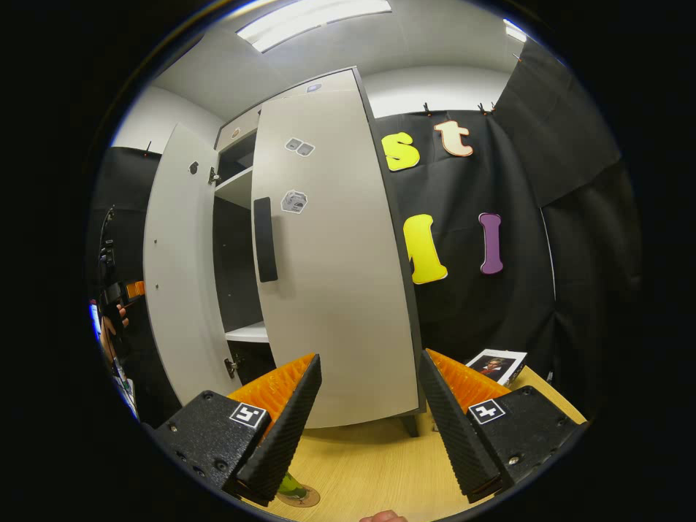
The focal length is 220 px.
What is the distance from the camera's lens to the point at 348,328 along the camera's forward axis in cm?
28.4

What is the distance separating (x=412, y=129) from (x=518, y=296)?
94.8 centimetres

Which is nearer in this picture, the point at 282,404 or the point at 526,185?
the point at 282,404

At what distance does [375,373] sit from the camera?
274mm

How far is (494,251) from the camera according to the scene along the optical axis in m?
0.711

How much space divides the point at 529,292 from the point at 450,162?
697 mm

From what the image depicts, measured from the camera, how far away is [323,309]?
0.288 meters

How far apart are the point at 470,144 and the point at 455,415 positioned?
1.085 m

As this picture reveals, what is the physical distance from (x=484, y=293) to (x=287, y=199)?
776 mm

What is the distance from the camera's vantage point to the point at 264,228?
0.963 feet

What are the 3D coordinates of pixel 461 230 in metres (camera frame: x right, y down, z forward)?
(0.422, -0.140, 0.748)

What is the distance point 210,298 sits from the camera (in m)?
0.530

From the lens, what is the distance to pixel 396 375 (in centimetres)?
27.3

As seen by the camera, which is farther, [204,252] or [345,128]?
[204,252]

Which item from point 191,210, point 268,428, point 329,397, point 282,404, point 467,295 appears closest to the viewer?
point 268,428

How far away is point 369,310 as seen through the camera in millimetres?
288

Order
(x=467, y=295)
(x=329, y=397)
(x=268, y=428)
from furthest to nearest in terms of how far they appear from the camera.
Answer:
(x=467, y=295), (x=329, y=397), (x=268, y=428)

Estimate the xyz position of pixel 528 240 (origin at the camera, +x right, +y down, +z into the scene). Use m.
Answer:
(0.740, -0.120, 0.672)

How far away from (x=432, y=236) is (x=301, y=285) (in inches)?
24.57

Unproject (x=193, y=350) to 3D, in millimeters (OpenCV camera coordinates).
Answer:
(-402, 240, 399)

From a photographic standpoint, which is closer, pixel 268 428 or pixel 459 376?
pixel 268 428

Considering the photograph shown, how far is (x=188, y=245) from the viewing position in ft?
1.596

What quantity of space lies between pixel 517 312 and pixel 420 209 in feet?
2.064
